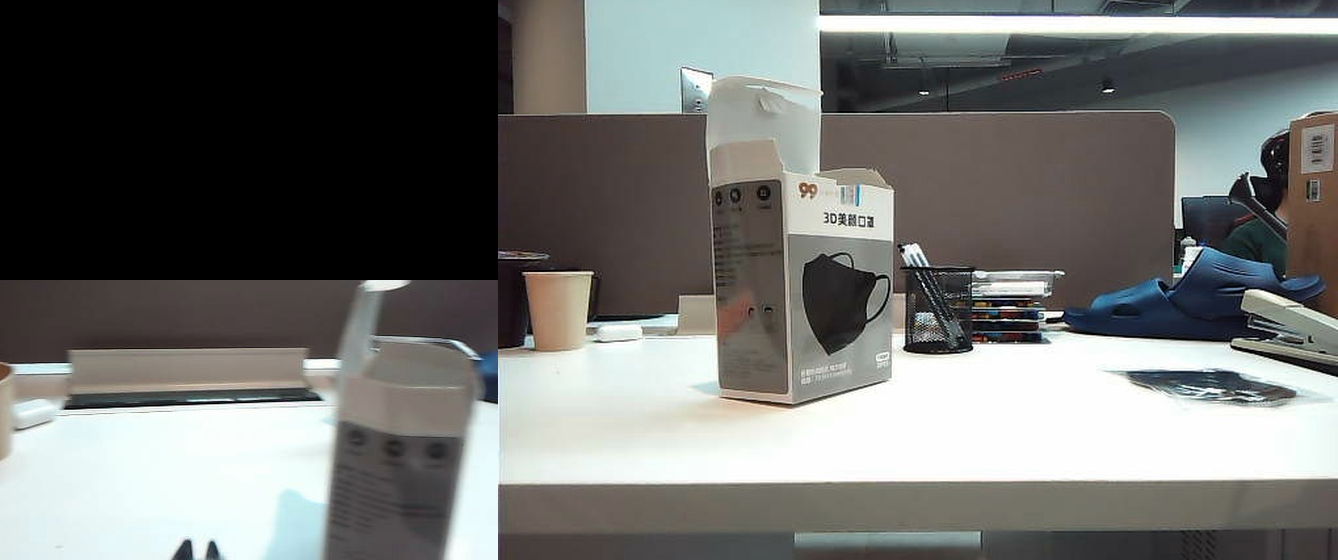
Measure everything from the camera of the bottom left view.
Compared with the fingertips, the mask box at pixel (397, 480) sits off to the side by 0.099 m right.
